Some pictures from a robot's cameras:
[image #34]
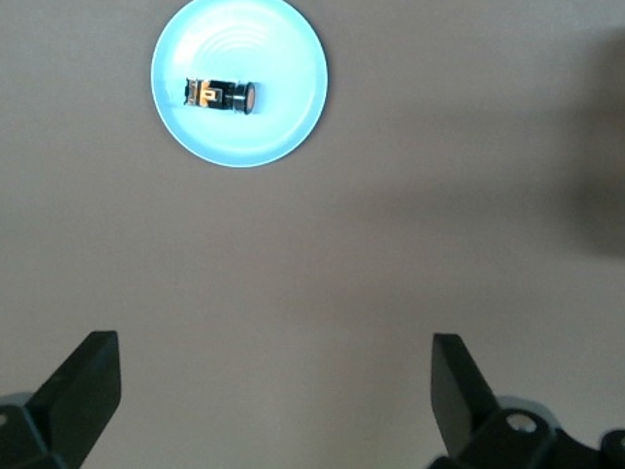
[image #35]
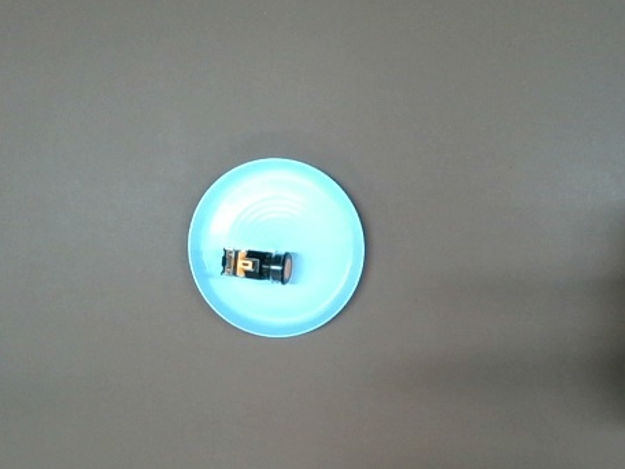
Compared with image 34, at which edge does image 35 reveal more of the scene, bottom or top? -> top
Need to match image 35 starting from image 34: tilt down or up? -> up
